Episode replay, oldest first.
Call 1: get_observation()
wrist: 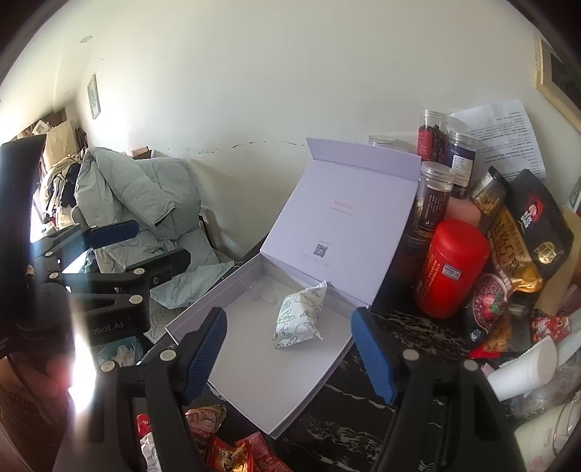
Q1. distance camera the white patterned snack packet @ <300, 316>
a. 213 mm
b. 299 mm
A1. b

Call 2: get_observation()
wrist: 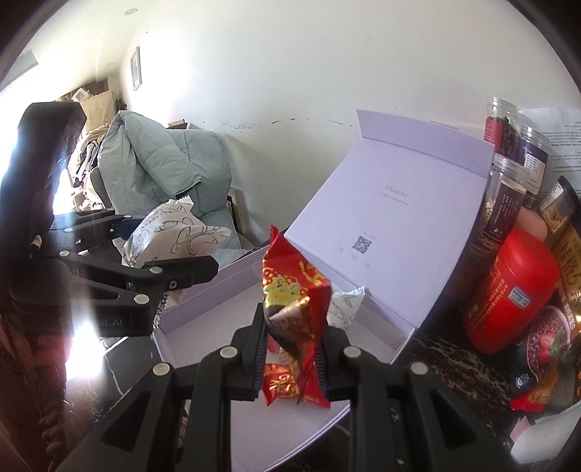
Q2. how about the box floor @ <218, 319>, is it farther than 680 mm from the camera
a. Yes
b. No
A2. b

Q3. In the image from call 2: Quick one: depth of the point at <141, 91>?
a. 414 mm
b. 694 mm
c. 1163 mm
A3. c

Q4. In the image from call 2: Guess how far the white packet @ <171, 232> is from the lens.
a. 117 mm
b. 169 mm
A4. a

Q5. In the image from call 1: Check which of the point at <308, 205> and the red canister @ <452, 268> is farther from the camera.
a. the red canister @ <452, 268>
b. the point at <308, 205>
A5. b

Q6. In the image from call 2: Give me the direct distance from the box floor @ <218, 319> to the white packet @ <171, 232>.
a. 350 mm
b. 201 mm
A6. b

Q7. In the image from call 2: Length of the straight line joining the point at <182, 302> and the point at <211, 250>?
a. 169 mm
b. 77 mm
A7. a

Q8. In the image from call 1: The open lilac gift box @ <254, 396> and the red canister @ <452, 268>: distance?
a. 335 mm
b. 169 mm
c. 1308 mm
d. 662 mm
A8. a

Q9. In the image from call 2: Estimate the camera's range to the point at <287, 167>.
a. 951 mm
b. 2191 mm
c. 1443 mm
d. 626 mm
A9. d

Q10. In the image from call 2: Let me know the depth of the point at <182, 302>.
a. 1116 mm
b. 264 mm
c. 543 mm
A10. b

